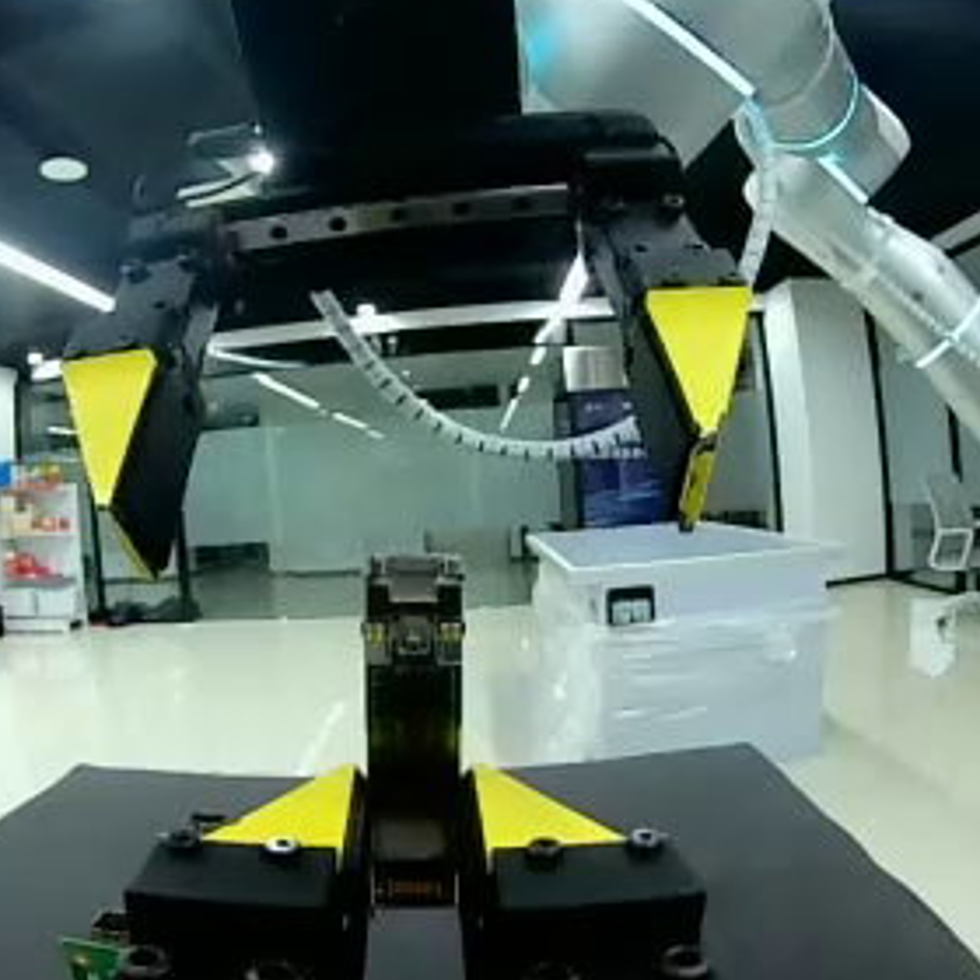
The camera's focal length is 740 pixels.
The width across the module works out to 14 millimetres.
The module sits 101 millimetres from the camera.
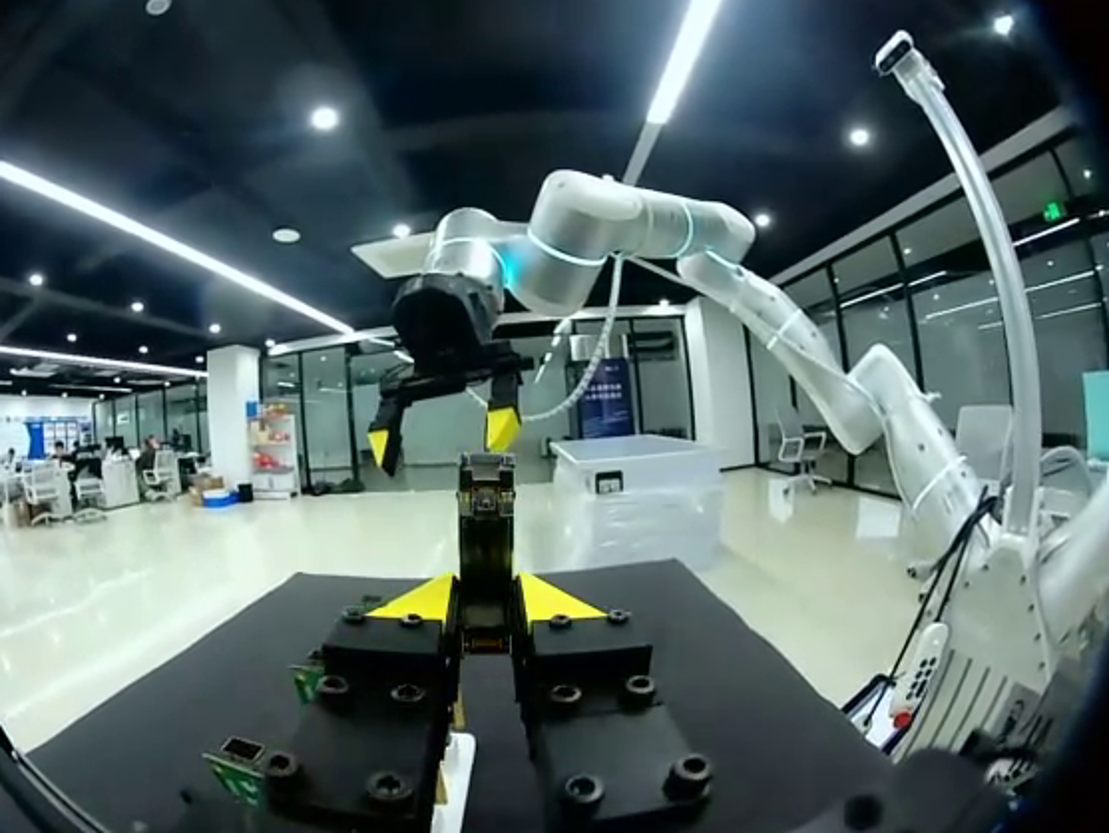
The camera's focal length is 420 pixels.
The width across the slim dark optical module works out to 14 millimetres.
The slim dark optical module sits 107 millimetres from the camera.
